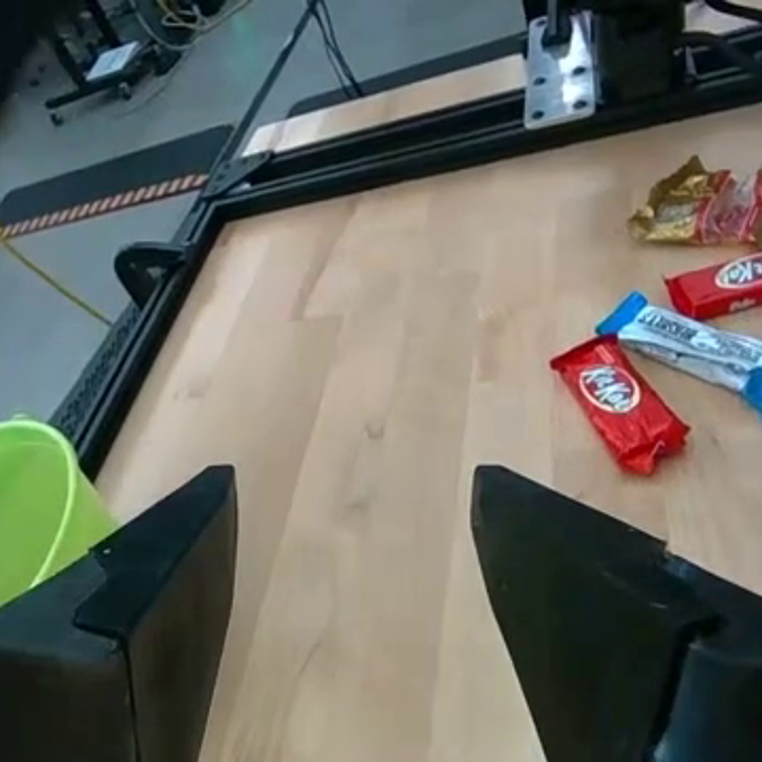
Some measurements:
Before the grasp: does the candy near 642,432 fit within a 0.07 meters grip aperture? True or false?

true

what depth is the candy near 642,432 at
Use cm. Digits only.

31.8

